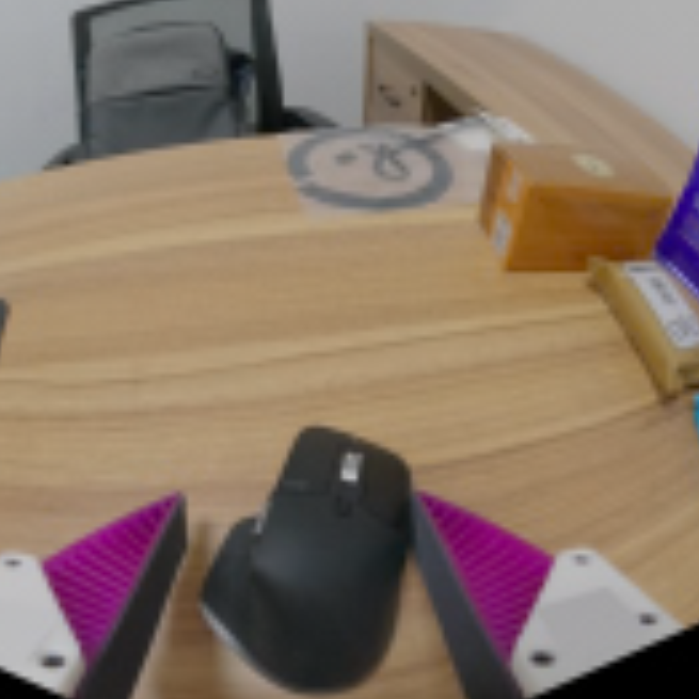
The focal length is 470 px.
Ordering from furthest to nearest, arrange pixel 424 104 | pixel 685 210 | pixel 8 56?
1. pixel 8 56
2. pixel 424 104
3. pixel 685 210

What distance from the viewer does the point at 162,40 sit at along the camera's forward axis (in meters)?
0.649

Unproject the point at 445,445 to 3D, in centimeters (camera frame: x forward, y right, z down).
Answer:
(24.0, 5.1, 5.0)

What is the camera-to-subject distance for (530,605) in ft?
0.301

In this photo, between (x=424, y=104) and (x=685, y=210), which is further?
(x=424, y=104)

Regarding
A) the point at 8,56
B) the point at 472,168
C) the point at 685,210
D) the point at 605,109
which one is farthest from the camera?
the point at 8,56

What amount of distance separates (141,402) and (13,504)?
0.097 meters

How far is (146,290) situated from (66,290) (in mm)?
68

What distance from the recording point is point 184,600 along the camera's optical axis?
0.177 metres

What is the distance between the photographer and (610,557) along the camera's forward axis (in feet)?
0.646

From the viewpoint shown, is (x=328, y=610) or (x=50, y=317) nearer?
(x=328, y=610)

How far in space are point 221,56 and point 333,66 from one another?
31.77 inches

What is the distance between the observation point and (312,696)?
6.06 inches

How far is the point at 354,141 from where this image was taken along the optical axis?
458mm

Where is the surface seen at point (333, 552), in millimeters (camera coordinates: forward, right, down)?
(151, -4, 70)

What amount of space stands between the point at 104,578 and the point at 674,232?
47.1 centimetres

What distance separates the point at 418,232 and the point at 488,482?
0.208 meters

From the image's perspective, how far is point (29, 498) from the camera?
195mm

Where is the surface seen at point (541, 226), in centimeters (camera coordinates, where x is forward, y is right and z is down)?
(30.5, 13.8, -8.5)

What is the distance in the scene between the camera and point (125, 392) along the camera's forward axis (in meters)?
0.246

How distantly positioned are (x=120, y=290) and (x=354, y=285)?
0.543 ft

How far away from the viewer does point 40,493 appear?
7.81 inches
